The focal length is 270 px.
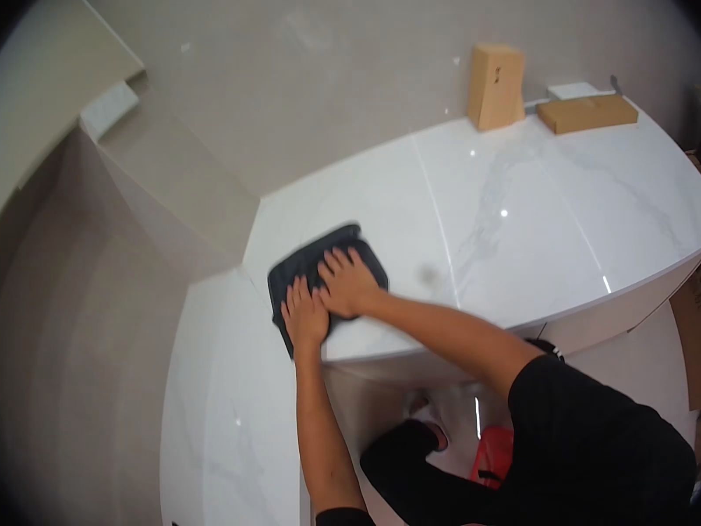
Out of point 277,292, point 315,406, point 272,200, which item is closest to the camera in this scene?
point 315,406

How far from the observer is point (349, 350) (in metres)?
0.455

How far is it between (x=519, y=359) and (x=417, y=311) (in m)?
0.162

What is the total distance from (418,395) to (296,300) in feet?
2.547

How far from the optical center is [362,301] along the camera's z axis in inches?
17.39

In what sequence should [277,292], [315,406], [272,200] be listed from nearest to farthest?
[315,406]
[277,292]
[272,200]

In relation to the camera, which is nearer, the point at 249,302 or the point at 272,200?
the point at 249,302

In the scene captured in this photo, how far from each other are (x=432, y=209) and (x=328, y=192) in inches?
12.59

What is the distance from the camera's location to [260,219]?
834mm

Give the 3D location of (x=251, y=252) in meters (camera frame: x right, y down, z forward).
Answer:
(-0.289, -0.030, 0.755)

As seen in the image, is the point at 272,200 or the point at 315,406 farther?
the point at 272,200

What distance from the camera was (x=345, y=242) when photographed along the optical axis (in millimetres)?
590

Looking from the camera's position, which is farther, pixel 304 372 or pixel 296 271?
pixel 296 271

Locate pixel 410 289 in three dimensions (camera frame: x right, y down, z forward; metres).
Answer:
(0.105, 0.045, 0.463)

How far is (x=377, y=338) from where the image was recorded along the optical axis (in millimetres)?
445

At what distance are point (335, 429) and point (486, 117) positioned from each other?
29.15 inches

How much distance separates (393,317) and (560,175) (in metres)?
0.455

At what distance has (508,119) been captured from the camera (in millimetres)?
536

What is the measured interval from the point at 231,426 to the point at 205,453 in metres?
0.134

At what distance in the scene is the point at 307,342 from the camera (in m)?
0.445

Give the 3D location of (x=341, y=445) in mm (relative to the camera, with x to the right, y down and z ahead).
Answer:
(-15, 275, 341)

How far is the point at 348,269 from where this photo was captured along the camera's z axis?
1.735ft

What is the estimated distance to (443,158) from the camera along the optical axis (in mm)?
596
